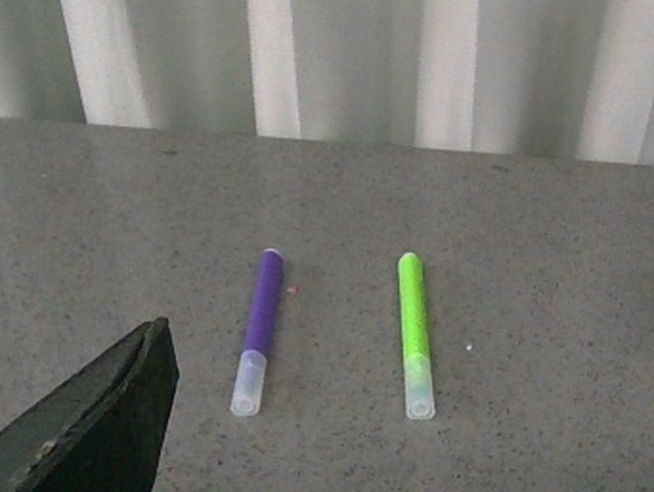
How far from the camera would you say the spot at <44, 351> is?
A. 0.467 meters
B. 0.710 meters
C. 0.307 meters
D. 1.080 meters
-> A.
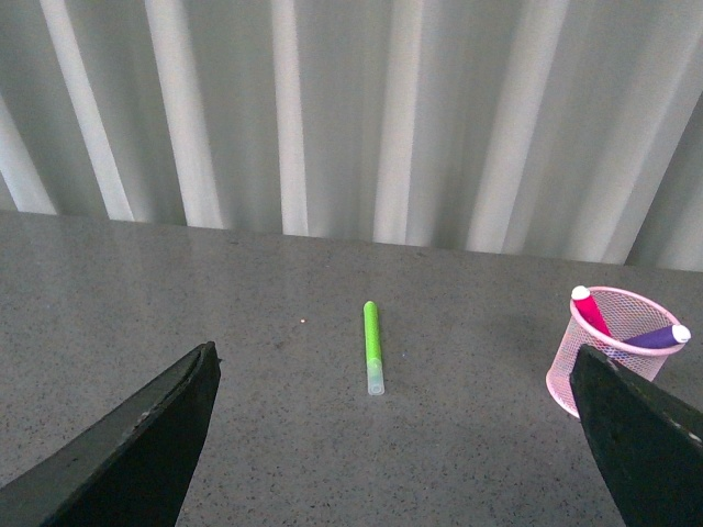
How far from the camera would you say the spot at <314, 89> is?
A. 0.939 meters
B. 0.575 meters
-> B.
